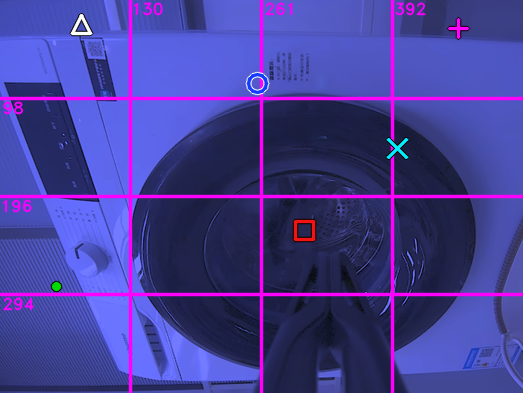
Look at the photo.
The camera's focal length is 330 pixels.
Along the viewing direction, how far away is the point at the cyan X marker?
35cm
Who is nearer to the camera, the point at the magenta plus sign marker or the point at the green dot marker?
the point at the magenta plus sign marker
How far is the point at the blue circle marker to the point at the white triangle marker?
92cm
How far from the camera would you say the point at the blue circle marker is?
38cm
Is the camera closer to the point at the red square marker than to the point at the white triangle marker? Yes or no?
yes
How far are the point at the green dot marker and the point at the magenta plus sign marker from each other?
177cm
